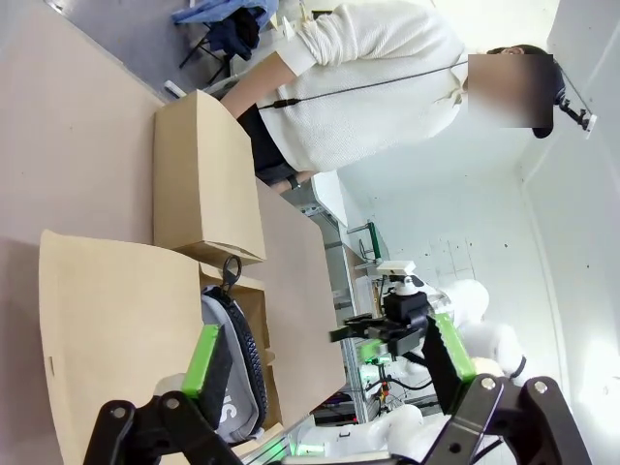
Between the point at (526, 270) and the point at (215, 352), which is at greater depth? Tell me briefly.
Looks like the point at (526, 270).
is the point at (55, 248) further away than 5 inches from cam
Answer yes or no.
Yes
What distance is the point at (401, 397) from the camera at? Tell me briefly.
Depth: 111.4 inches.
What depth would a depth sensor at the camera report for the point at (604, 235)? Tell me briefly.
Approximately 75.2 inches.
